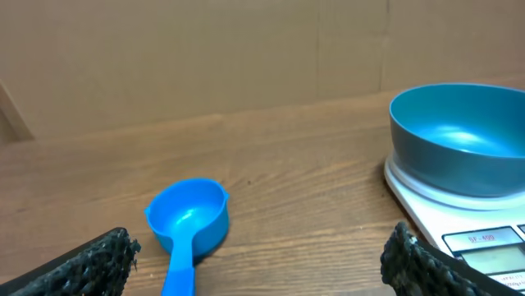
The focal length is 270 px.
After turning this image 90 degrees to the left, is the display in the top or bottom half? top
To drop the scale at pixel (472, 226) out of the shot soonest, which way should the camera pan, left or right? left
